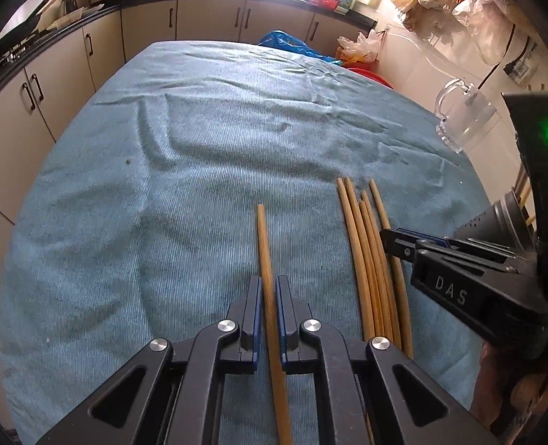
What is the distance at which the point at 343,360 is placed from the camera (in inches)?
2.26

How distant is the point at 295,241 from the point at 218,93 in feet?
0.589

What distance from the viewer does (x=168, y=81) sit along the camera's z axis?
20.2 cm

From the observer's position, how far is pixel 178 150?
15.8cm

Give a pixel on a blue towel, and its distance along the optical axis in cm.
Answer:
(198, 166), 15.5 cm

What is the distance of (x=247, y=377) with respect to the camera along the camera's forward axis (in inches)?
3.93

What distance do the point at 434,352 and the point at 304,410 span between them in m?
0.127

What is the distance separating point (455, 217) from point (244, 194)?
0.268m

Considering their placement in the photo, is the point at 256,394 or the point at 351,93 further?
the point at 351,93

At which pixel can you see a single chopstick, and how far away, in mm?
(262, 245), 138 mm

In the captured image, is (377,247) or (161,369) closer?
(161,369)

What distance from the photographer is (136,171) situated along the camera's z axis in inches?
5.50

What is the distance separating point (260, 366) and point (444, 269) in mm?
107

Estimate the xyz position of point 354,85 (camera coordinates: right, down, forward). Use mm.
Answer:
(139, -234, 308)

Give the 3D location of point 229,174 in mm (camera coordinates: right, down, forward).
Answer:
(-33, -36, 158)

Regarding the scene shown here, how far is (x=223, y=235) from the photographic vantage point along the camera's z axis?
0.135 meters

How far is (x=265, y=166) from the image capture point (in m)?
0.170

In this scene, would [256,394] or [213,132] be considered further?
[213,132]

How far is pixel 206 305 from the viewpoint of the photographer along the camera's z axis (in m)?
0.114
